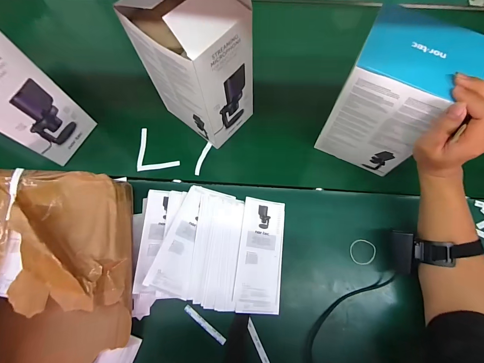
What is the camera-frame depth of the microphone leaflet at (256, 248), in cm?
45.4
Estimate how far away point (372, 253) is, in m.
0.463
